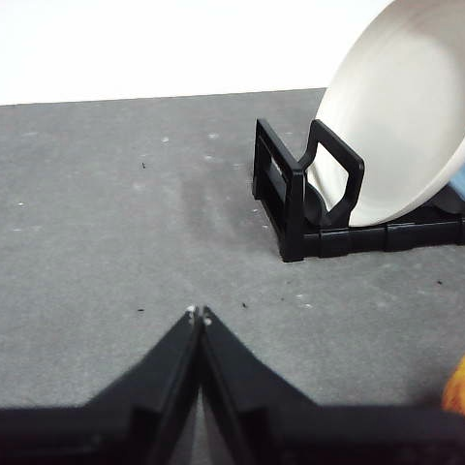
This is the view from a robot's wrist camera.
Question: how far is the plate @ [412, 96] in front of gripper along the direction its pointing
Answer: 10.5 inches

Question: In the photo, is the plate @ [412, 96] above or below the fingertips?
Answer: above

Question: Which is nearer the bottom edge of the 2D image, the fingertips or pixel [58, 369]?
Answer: pixel [58, 369]

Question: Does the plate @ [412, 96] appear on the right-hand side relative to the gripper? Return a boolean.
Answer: true

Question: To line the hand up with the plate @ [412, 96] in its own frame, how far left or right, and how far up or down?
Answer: right: 6.9 inches, up: 2.0 inches

